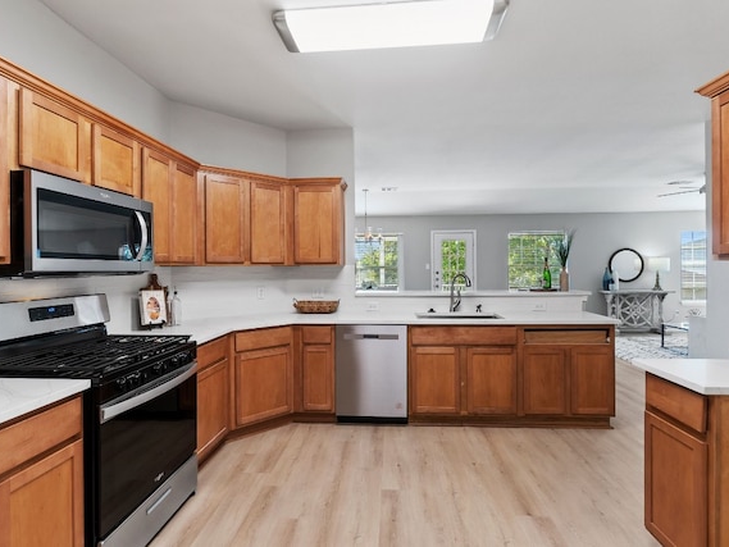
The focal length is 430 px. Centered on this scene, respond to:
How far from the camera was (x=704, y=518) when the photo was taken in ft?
4.99

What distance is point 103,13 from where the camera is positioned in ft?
7.64

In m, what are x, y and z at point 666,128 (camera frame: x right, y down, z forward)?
(2.97, -1.42, 4.13)

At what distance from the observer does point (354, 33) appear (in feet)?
7.58

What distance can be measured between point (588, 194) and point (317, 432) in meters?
6.66

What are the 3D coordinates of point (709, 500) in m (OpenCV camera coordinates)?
(1.25, 0.82, 1.52)

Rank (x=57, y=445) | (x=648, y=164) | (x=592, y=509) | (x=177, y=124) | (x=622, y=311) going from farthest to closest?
1. (x=622, y=311)
2. (x=648, y=164)
3. (x=177, y=124)
4. (x=592, y=509)
5. (x=57, y=445)

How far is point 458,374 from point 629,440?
131 cm

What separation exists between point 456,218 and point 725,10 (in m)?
6.95

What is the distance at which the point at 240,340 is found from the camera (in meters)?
3.11

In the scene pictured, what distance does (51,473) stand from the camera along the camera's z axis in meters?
1.47

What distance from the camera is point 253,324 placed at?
3228mm

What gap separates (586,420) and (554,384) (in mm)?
397

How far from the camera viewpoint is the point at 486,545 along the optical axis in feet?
6.40

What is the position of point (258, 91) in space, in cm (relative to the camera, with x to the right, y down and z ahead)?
(-81, -139, 328)

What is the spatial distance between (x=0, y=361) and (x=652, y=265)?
10.2 metres

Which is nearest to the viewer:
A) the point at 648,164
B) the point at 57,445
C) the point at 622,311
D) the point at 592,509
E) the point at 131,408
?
the point at 57,445

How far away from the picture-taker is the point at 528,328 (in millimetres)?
3367

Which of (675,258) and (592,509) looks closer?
(592,509)

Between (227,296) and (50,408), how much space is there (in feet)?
7.73

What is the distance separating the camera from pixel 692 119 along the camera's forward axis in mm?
3886

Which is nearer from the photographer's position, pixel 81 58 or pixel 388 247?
pixel 81 58

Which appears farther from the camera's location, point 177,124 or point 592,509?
point 177,124
